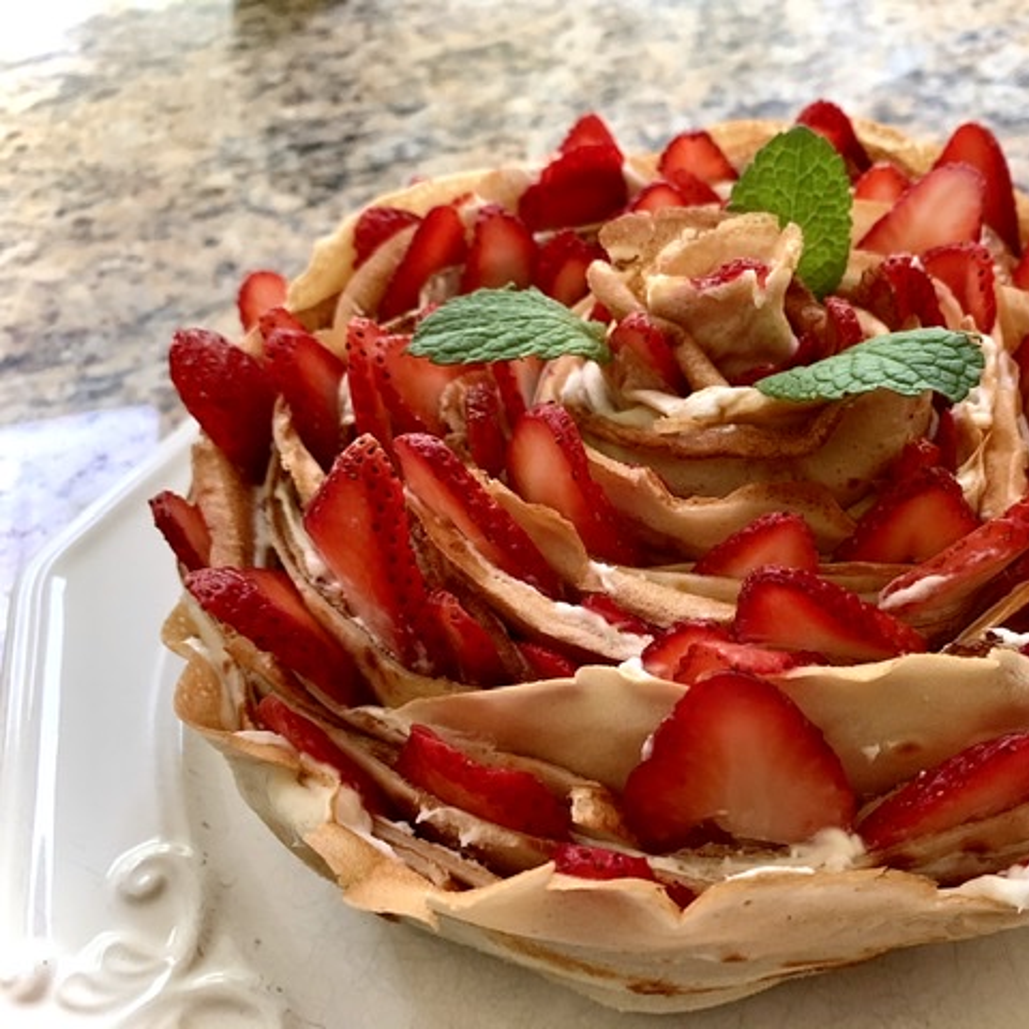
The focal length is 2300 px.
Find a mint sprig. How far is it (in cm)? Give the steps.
Position in the image: (886, 367)
Edges: (755, 384), (982, 354)
Span in the image = √((982 − 755)² + (384 − 354)²) = 229 px
True span ≈ 4.1 cm
Distance = focal length × true span ÷ span in the image = 2300 × 4.1 ÷ 229 = 41.2 cm
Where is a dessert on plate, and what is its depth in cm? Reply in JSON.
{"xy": [719, 556], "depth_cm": 41.3}
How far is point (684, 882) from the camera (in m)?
0.377
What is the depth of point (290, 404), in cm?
45.5
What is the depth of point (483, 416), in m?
0.437
